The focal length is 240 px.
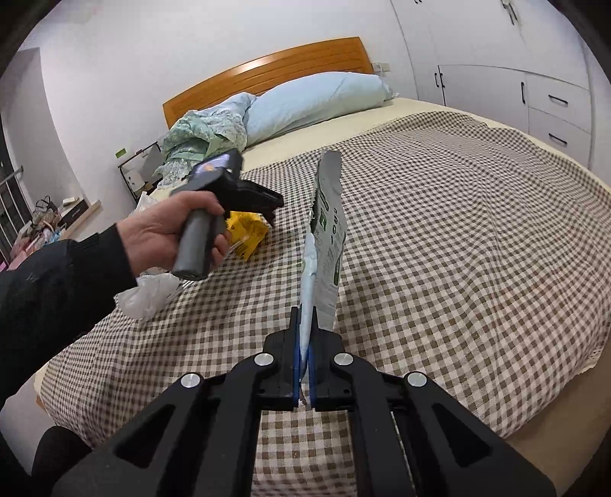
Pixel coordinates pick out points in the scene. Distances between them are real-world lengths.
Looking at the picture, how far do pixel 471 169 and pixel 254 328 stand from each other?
46.5 centimetres

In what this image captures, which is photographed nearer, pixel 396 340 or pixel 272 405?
pixel 272 405

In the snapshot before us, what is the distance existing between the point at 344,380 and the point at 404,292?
0.16 meters

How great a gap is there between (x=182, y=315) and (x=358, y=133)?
0.78m

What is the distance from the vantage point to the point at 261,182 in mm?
602

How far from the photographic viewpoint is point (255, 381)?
0.07 metres

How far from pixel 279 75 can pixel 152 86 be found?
3.775 ft

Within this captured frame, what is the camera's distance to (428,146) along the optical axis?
48.4 centimetres

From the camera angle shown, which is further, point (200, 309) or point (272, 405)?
point (200, 309)

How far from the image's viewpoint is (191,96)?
1457mm

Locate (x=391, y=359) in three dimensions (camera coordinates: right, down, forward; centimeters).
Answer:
(7.2, 8.7, 16.7)

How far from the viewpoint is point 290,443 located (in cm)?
13.5

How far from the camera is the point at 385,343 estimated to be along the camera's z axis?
181 mm

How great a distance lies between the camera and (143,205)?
1.160ft

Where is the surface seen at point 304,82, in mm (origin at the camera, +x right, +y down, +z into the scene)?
(4, -981, 1093)

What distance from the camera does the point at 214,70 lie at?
1.41m

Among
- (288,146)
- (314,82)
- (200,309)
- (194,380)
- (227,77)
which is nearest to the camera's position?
(194,380)

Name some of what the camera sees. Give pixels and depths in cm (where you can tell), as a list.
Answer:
- green-and-white torn pouch (327,237)
- bed (477,237): 23.3 cm
- crumpled white plastic bag (147,294): 28.5 cm
- pale blue pillow (317,101): 104.1 cm
